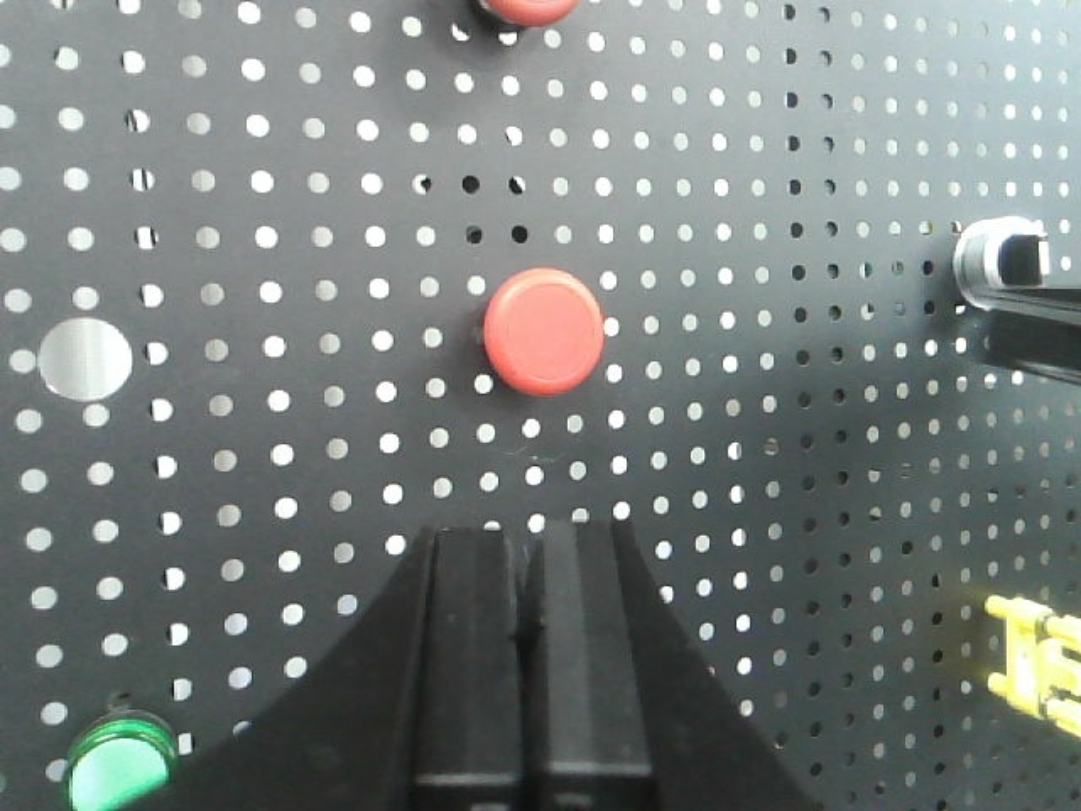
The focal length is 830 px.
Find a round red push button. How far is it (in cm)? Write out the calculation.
Location: (543, 321)
Edges: (544, 269), (544, 394)
Apparent size = 394 - 269 = 125 px
Real size ≈ 3.7 cm
Depth = focal length × real size / apparent size = 830 × 3.7 / 125 = 24.6 cm
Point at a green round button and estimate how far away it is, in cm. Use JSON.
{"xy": [125, 759], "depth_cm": 21.7}
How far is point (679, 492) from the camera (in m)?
0.297
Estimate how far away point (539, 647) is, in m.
0.086
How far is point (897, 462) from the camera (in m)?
0.336
